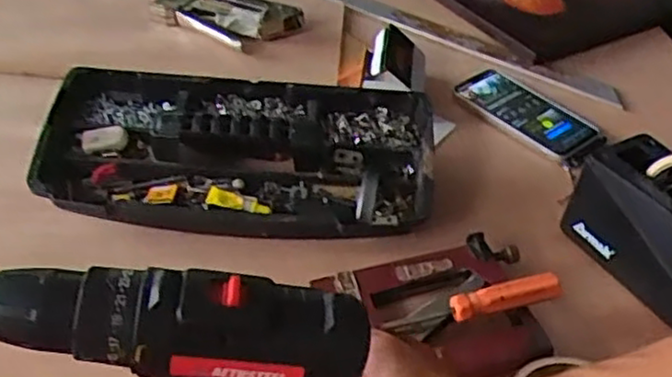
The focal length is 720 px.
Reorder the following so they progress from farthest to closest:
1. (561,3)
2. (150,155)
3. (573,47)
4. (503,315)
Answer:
(561,3) → (573,47) → (150,155) → (503,315)

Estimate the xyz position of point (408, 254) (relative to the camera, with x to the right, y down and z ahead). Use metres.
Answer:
(0.063, 0.057, 0.621)

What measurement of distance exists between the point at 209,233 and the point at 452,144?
29.0cm

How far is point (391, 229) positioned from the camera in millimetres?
661

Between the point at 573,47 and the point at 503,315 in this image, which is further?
the point at 573,47

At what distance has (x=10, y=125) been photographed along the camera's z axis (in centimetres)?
75.7

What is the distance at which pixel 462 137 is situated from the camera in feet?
2.594

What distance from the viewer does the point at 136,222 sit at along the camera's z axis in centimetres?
64.8

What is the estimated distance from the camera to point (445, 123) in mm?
799

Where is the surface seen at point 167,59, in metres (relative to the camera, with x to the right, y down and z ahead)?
(-0.205, -0.157, 0.871)

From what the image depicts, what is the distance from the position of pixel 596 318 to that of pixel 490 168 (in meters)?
0.221

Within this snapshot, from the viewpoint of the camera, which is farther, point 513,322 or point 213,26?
point 213,26

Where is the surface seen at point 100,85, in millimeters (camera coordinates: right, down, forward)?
(-237, -104, 722)

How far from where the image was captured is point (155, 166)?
66.8 centimetres

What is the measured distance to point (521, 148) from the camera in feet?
2.566

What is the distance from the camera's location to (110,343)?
0.326 metres

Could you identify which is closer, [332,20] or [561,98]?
[561,98]

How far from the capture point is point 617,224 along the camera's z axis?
611 millimetres

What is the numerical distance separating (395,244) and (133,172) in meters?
0.251

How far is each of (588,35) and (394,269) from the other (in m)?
0.549

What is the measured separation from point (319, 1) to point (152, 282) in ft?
2.444

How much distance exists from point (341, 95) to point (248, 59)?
200 millimetres

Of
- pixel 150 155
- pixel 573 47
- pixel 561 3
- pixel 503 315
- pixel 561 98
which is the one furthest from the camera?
pixel 561 3
